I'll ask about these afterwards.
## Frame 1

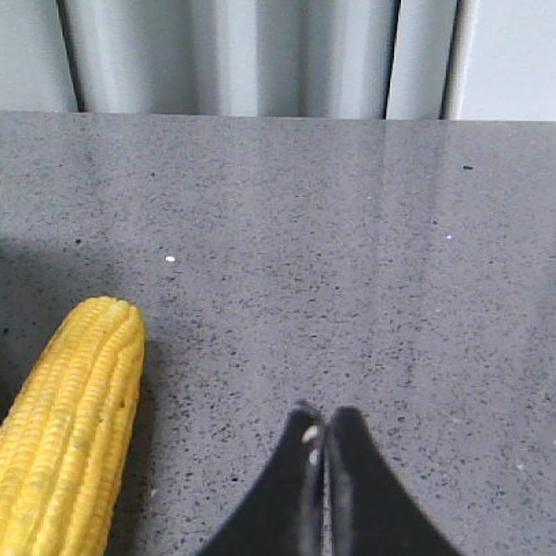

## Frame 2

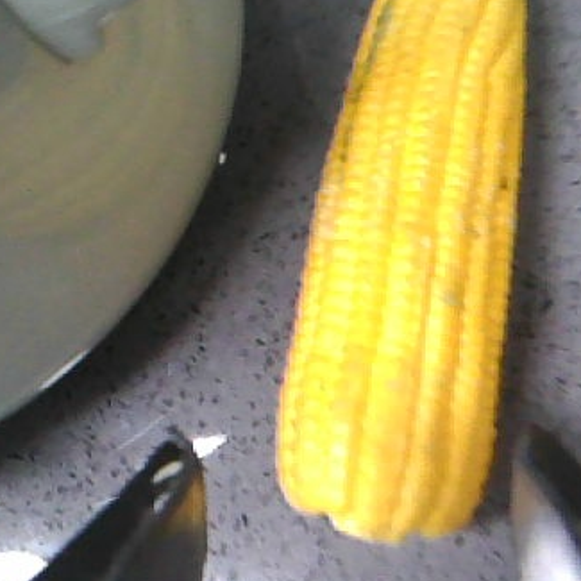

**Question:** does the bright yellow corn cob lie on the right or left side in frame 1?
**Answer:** left

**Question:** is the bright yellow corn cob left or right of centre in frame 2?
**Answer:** right

